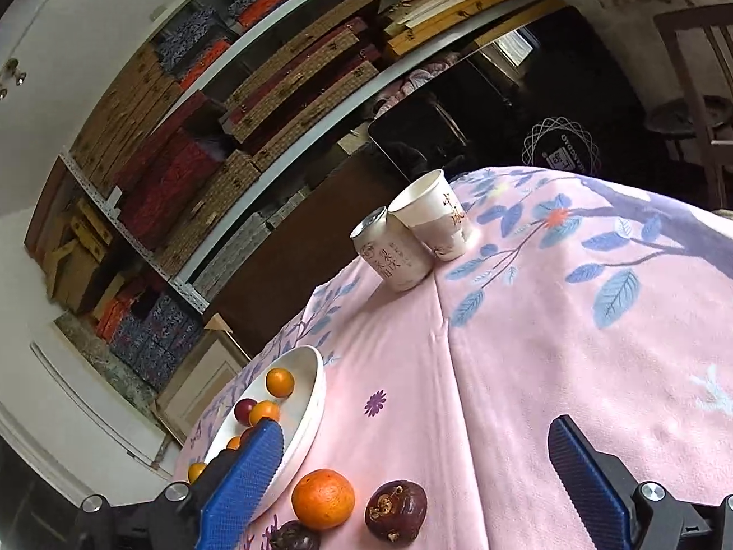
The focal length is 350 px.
1. Tell me the width of the paper cup at pixel <428, 206> in the real world.
5.9 cm
2. Could you work out the distance between the paper cup at pixel <428, 206> and the white bowl at pixel <297, 437>?
24.9 cm
3. Let me know the depth of the white bowl at pixel <297, 437>.
27.1 cm
4. Where along the depth axis is the orange at pixel <323, 500>, counting from the camera?
20.2 cm
5. What distance is the paper cup at pixel <428, 206> from the camera at?
33.1 cm
